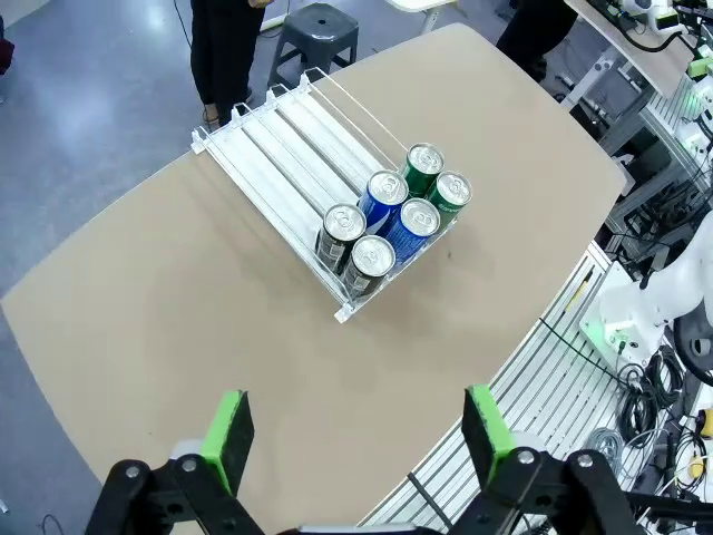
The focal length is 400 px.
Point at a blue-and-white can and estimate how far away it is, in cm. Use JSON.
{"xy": [387, 188], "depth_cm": 48.5}
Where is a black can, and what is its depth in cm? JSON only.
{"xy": [345, 222], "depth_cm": 47.8}
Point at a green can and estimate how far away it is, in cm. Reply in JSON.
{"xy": [449, 194], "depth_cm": 50.4}
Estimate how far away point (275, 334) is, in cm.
53.9
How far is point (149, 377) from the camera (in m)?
0.481
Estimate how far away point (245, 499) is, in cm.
45.4
